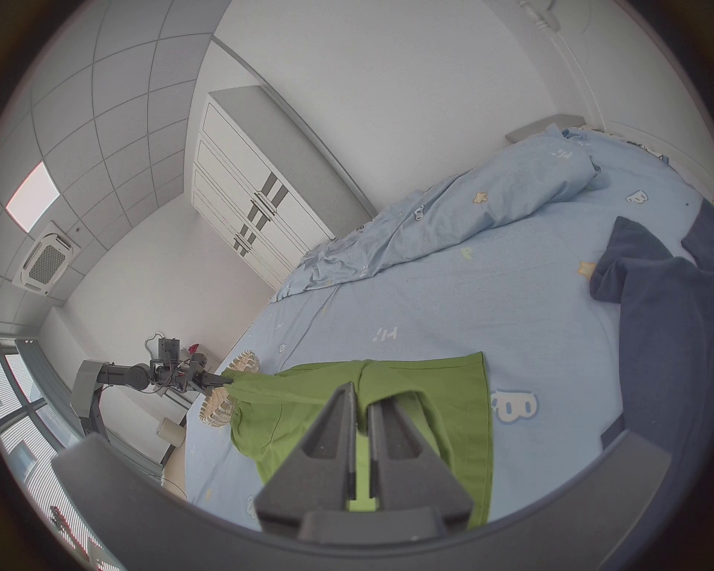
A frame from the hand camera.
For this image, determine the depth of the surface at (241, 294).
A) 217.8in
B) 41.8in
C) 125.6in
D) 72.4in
C
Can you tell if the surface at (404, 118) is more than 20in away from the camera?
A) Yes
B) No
A
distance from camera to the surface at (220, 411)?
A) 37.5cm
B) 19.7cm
A
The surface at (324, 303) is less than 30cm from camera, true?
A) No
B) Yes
A
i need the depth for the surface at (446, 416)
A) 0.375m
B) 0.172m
B
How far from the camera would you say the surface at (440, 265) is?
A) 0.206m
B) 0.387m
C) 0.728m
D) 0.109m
B
